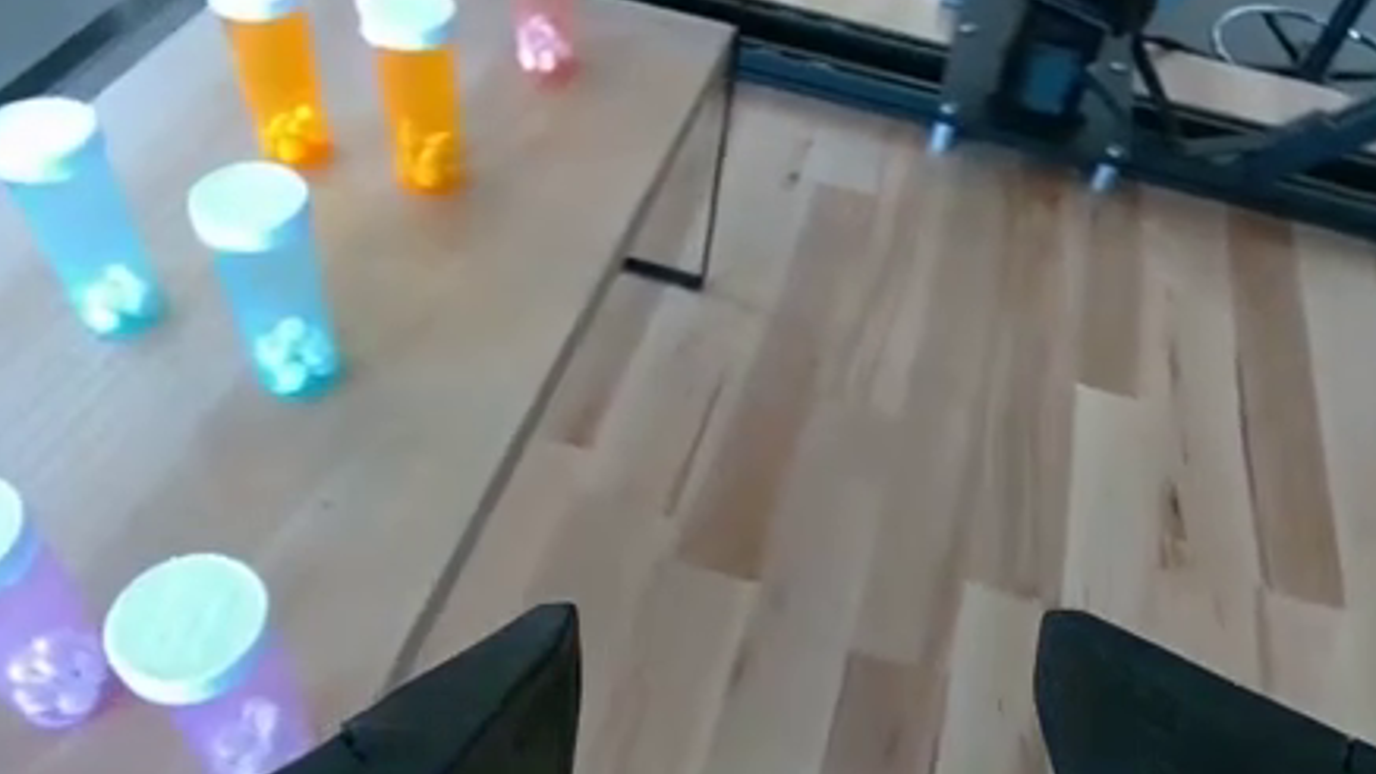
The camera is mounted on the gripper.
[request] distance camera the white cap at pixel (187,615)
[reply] 17.8 centimeters, roughly.
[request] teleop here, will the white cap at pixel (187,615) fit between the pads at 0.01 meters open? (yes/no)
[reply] no
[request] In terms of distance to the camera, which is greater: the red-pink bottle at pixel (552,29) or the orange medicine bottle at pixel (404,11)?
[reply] It's the red-pink bottle.
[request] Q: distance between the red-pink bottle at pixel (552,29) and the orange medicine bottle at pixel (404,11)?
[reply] It comes to 9.5 centimeters.
